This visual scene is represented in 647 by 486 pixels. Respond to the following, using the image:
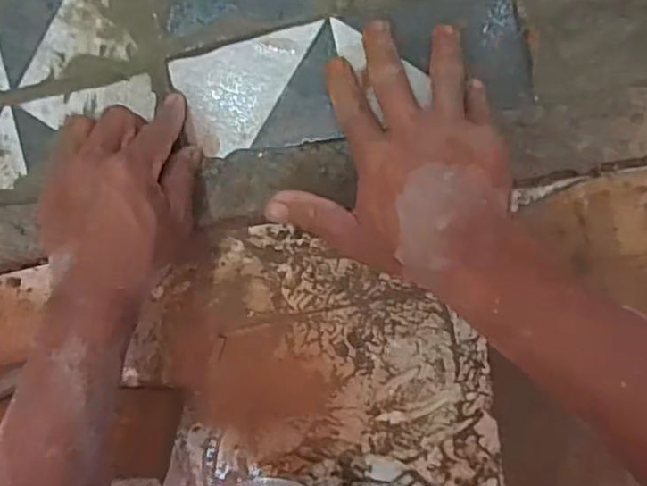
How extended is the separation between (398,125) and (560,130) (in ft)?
0.424

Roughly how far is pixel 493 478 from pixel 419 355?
113 mm

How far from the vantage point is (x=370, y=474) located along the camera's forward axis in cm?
50.0

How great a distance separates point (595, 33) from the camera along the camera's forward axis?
1.442 ft

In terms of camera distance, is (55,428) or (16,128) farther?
(16,128)

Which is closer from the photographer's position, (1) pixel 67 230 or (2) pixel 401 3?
(1) pixel 67 230

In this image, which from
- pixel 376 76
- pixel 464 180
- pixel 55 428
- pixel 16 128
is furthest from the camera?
pixel 16 128

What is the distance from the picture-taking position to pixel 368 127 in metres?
0.400

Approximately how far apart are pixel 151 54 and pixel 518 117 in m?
0.266

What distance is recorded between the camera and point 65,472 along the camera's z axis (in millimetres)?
326

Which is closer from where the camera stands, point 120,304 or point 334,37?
point 120,304

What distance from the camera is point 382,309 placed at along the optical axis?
482mm

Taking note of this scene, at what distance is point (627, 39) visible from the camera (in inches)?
17.19

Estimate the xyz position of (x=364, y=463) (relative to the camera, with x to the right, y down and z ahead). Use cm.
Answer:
(3.2, 17.4, 49.9)

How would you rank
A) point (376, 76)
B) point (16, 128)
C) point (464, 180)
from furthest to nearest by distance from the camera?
1. point (16, 128)
2. point (376, 76)
3. point (464, 180)

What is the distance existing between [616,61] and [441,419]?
0.933ft

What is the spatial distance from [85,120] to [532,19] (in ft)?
1.019

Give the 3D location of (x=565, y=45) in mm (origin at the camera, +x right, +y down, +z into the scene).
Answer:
(165, -135, 441)

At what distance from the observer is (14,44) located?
18.10 inches

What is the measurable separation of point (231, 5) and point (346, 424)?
32.7 centimetres

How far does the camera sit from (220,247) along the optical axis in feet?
1.576

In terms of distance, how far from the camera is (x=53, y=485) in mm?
320

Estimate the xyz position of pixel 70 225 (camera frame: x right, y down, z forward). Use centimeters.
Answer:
(-15.6, -1.1, 37.9)
